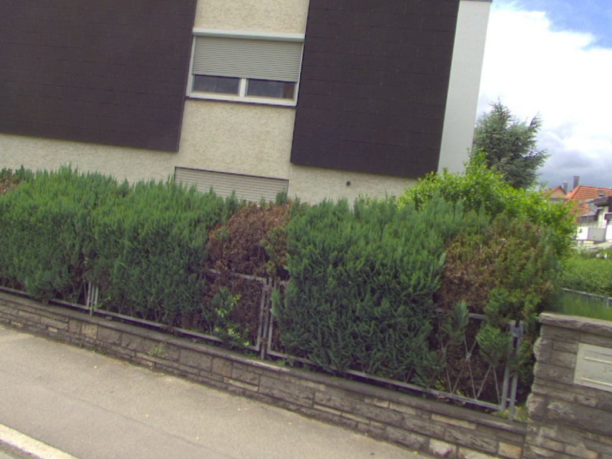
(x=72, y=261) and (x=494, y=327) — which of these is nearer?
(x=494, y=327)

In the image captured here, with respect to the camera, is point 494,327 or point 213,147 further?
point 213,147

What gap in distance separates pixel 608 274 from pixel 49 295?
16846 millimetres

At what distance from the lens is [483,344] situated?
4368mm

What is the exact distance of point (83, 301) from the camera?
6.33 m

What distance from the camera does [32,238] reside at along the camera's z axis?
20.3 feet

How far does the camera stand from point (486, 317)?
14.5 feet

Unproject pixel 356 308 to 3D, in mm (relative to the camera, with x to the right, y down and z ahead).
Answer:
(391, 610, 4704)

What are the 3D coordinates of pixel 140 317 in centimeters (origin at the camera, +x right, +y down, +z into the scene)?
(-172, 88, 585)

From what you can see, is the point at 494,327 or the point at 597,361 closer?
the point at 597,361

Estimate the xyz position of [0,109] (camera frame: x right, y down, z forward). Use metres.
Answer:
(-6.63, -2.51, 11.95)

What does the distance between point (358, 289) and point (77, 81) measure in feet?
31.1

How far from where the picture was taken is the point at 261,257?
5.23 metres

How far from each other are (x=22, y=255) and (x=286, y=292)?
318 cm

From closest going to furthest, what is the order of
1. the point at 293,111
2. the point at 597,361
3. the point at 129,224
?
1. the point at 597,361
2. the point at 129,224
3. the point at 293,111

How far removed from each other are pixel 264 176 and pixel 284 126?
102 cm

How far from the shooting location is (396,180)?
11272 millimetres

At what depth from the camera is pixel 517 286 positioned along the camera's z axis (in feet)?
14.4

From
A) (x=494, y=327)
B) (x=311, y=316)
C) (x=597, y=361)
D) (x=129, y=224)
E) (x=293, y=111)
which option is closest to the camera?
(x=597, y=361)

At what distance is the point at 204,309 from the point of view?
529cm

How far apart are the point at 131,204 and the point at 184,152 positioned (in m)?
5.96

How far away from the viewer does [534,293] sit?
4.34 metres

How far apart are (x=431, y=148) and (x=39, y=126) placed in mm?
8072
